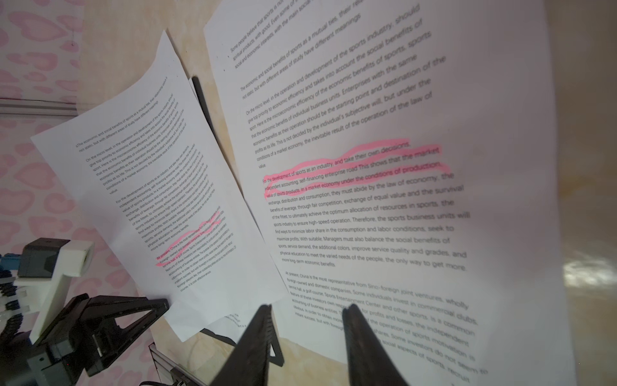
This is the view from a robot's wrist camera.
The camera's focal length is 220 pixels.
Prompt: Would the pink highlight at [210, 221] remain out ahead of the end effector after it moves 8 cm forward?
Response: Yes.

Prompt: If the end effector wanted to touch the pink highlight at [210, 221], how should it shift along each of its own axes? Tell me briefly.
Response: Move 11.1 cm left, 5.7 cm down and 15.5 cm forward.

